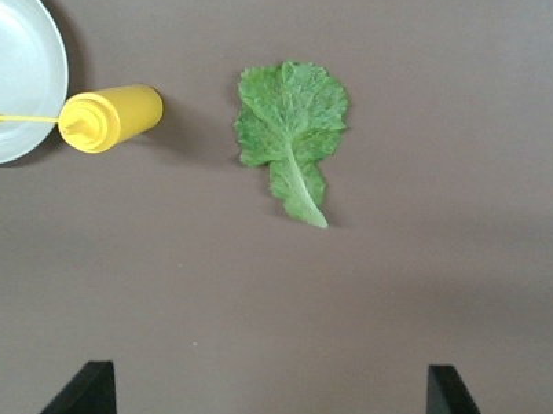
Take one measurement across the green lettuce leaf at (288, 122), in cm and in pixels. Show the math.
True span ≈ 13.8 cm
Edges: (274, 196), (300, 62)
Span in the image = √((300 − 274)² + (196 − 62)²) = 136 px
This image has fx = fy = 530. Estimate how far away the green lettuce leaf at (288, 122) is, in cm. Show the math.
Distance from the camera = focal length × true span ÷ span in the image = 530 × 13.8 ÷ 136 = 53.8 cm
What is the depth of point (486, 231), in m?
0.58
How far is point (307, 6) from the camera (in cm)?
52.9
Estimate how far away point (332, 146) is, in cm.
55.7
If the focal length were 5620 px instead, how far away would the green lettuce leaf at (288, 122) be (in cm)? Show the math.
Distance from the camera = focal length × true span ÷ span in the image = 5620 × 13.8 ÷ 136 = 570.3 cm
